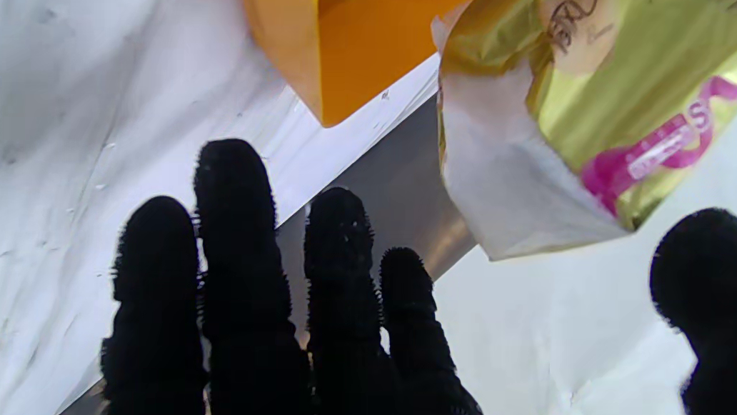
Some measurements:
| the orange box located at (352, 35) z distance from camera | 23.4cm |
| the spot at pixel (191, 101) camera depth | 20.6cm |
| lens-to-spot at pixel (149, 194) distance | 24.6cm |
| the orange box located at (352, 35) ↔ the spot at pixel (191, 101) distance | 10.1cm |
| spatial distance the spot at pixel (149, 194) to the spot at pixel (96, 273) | 8.4cm |
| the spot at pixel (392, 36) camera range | 23.6cm |
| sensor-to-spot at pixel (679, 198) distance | 48.0cm |
